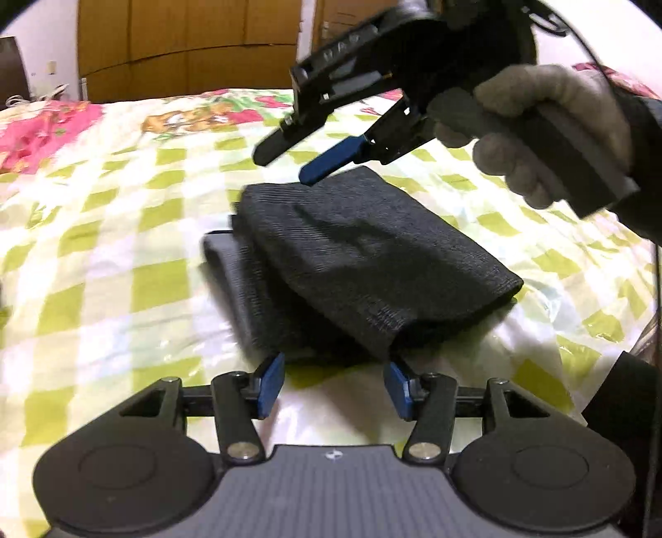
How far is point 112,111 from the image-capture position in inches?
30.31

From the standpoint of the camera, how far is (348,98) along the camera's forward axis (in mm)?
158

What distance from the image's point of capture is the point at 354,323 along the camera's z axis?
16.6cm

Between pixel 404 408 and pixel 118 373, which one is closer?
pixel 404 408

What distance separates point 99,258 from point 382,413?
0.31 meters

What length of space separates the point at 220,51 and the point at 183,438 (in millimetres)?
2446

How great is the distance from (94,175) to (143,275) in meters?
0.33

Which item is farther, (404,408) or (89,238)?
(89,238)

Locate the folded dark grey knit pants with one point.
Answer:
(364, 257)

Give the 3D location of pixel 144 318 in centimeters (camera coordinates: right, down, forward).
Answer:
(-15.3, 2.3, 22.2)

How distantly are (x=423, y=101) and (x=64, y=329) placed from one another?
0.33 meters

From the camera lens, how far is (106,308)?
22.5cm

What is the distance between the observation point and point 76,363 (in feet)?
0.60

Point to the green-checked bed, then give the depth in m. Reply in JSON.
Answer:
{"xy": [124, 248], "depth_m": 0.279}

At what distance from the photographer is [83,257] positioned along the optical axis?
26.4 centimetres

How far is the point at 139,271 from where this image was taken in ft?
0.85

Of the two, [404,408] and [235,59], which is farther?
[235,59]

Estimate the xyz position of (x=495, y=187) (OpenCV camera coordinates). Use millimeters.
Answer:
(306, -190, 494)

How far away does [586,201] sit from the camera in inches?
4.47
